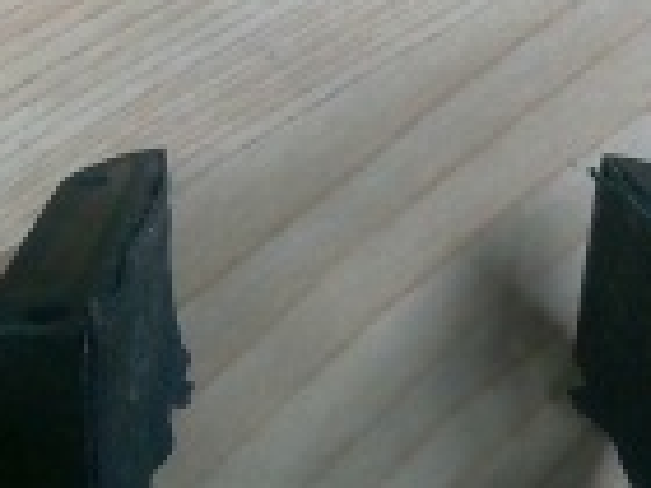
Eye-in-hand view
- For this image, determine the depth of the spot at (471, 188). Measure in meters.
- Roughly 0.120 m.
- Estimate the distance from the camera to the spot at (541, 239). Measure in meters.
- It's roughly 0.117 m from the lens.
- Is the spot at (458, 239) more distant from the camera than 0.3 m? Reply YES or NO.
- NO
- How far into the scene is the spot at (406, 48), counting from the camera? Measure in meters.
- Roughly 0.128 m from the viewpoint.
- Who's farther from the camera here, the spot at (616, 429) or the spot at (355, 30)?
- My answer is the spot at (355, 30).
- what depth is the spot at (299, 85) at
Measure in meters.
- Looks like 0.125 m.
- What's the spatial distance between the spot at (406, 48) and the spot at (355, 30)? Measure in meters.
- Estimated: 0.007 m.
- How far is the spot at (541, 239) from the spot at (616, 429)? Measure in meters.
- They're about 0.026 m apart.
